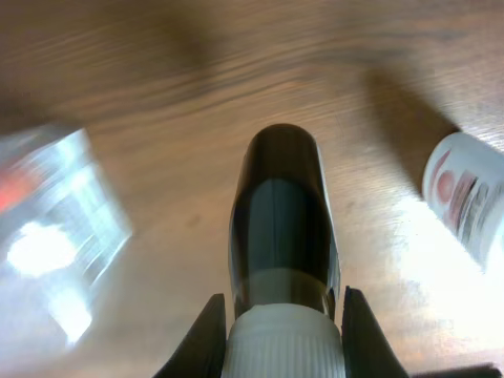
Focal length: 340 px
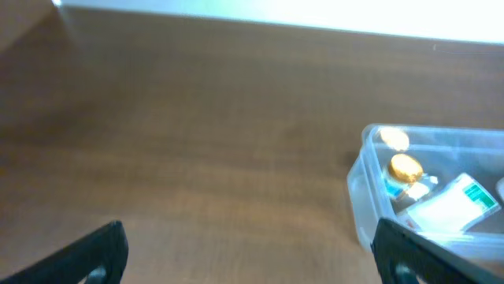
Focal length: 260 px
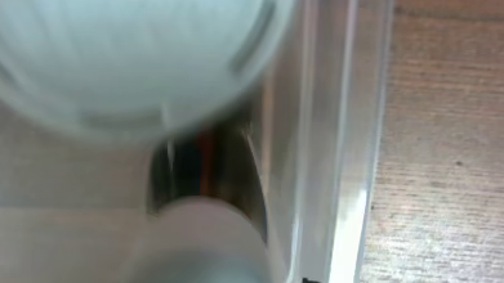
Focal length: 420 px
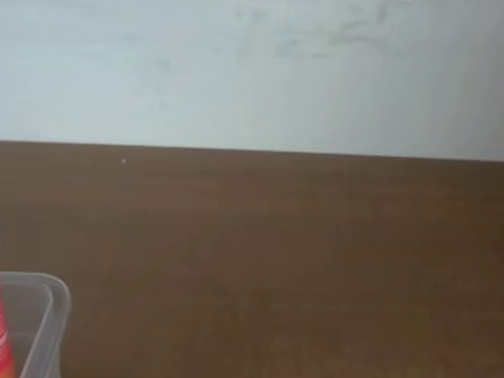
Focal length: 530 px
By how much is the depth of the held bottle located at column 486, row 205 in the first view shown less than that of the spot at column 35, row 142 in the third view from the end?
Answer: 22.2 cm
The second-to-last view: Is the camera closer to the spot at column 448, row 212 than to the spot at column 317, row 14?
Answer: no
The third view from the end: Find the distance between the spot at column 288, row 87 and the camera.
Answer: 49.2 cm
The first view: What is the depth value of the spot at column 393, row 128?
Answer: 23.6 cm
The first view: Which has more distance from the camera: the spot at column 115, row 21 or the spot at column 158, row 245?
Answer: the spot at column 158, row 245
